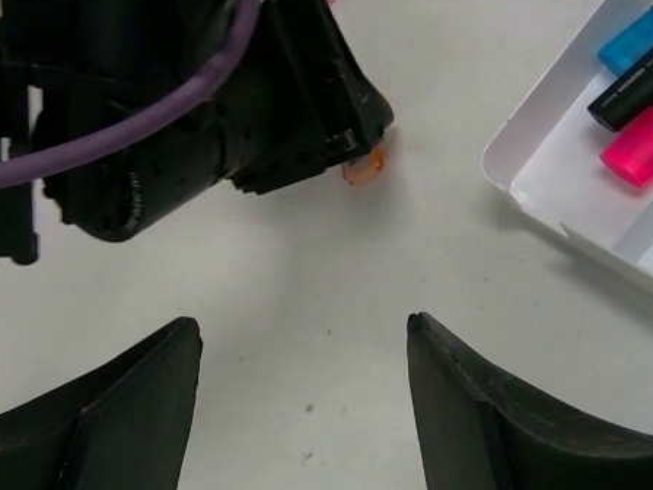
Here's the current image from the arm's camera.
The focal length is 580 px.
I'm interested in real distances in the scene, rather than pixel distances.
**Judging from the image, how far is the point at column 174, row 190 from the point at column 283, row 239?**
19 centimetres.

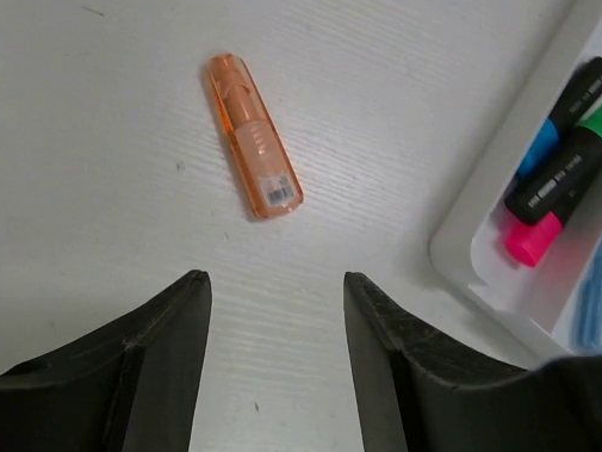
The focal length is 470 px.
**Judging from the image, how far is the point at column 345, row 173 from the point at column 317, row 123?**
3 centimetres.

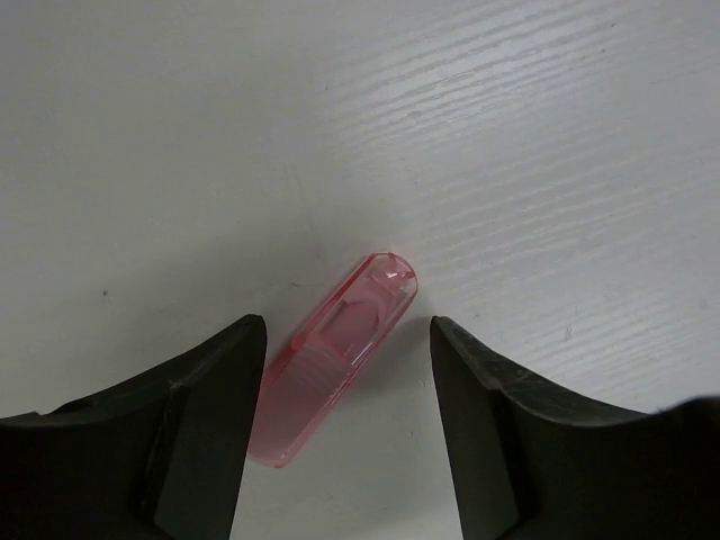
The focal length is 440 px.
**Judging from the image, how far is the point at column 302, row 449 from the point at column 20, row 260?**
12 centimetres.

